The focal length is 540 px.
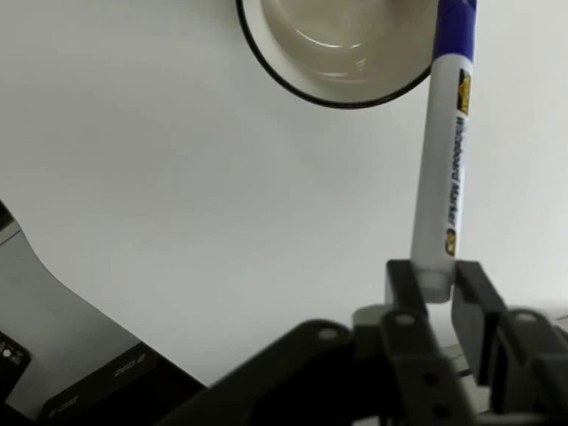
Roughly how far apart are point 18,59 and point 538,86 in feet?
1.02

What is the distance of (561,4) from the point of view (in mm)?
313

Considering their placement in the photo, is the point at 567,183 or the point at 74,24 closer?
the point at 74,24

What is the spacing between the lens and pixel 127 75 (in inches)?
13.15

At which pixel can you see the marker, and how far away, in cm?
(443,158), 17.1 cm

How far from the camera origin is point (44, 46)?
0.33 m

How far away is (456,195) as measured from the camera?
0.550 ft

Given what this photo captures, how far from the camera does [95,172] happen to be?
0.36m

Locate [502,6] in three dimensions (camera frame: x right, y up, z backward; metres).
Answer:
(0.129, 0.122, -0.314)

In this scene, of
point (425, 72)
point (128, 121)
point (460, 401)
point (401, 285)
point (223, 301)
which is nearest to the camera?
point (460, 401)

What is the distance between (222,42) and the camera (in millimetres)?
325

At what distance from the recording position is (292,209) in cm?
37.8

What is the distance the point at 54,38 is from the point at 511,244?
33.0 cm

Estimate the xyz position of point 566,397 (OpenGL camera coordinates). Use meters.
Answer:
(0.048, -0.031, -0.087)

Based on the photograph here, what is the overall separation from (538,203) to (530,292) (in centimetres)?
8.2

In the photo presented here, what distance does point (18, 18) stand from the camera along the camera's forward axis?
1.048ft

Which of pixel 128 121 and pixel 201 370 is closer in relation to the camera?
pixel 128 121

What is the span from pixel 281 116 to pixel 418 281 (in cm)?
21.8
